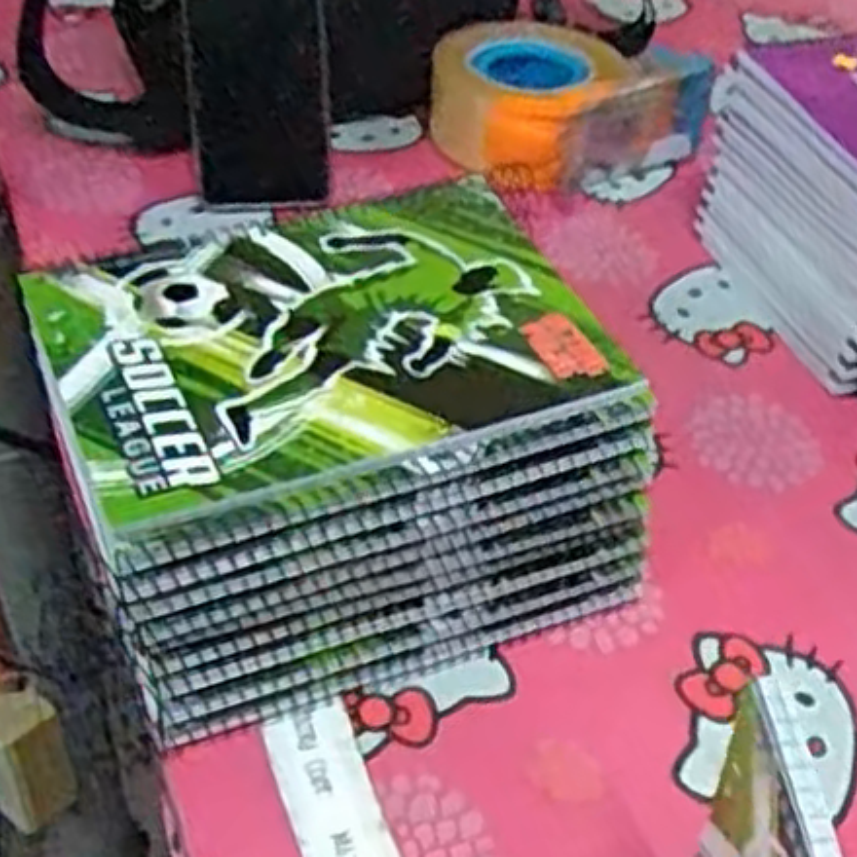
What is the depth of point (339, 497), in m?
0.44
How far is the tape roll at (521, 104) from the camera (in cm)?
77.8
